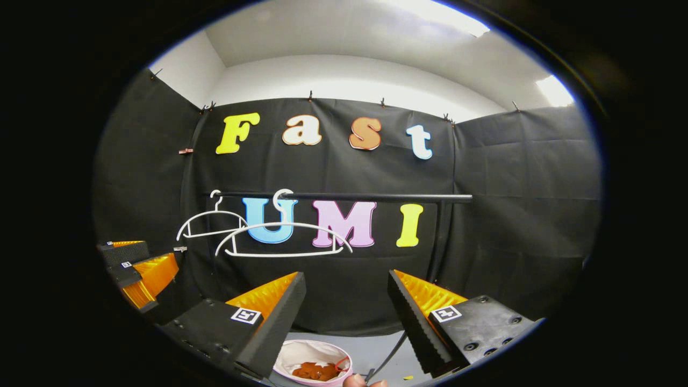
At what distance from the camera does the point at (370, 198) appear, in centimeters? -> 32.7
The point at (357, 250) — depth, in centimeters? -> 93.1
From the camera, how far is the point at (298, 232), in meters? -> 0.899
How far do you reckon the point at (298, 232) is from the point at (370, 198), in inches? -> 26.8
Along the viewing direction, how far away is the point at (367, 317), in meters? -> 0.941
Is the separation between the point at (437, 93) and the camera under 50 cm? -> No.
